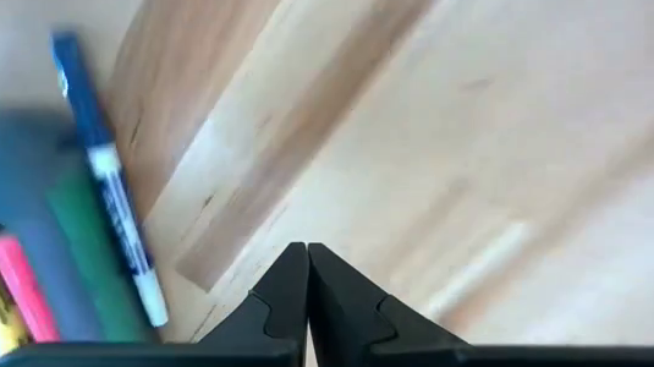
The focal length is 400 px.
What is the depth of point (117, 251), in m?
0.180
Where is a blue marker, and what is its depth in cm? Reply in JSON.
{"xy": [72, 74], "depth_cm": 15.5}
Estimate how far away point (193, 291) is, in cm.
19.1
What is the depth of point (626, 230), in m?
0.151
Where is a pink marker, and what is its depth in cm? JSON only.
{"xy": [5, 247], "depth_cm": 15.1}
